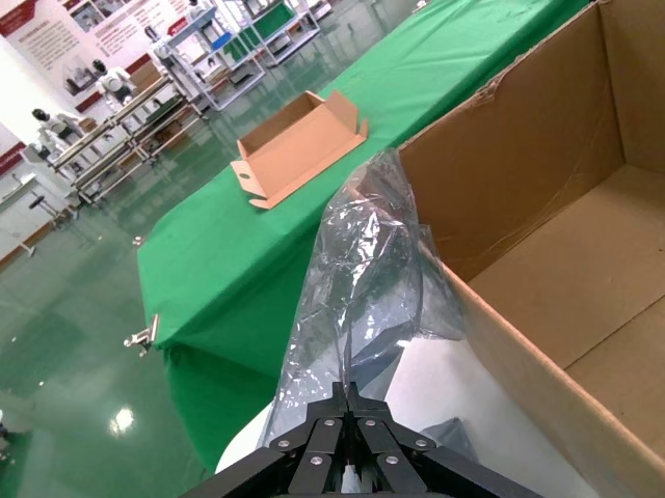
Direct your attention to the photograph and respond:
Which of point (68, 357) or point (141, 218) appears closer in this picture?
point (68, 357)

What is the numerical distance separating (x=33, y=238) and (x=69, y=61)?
3065 mm

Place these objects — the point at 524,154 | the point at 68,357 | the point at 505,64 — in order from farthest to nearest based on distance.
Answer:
the point at 68,357 → the point at 505,64 → the point at 524,154

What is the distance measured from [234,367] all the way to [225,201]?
1.381 ft

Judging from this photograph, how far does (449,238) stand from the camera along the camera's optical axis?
35.8 centimetres

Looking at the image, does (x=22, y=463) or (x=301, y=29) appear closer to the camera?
(x=22, y=463)

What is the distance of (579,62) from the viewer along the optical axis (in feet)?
1.071

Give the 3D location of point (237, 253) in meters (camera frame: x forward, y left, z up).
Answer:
(0.756, 0.171, -0.012)

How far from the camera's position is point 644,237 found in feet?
1.061

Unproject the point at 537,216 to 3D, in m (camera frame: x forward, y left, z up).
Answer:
(0.384, -0.197, 0.029)

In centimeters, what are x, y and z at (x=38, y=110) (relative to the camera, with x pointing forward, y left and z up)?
(611.6, 441.0, 207.7)

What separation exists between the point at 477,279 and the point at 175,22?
8.403 m

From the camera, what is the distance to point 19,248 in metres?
6.924

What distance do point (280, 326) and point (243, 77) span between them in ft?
23.150

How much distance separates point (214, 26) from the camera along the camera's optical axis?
21.133 feet

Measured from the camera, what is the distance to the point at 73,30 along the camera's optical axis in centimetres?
670.7

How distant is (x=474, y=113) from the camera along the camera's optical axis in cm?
31.4

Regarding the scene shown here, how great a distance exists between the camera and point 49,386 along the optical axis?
8.915 feet

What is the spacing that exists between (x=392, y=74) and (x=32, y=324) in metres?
4.444

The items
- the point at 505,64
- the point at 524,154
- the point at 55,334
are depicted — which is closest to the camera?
the point at 524,154

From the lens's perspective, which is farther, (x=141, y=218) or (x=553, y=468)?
(x=141, y=218)

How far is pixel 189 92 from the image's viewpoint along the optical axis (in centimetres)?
653.1

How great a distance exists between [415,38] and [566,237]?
0.921m
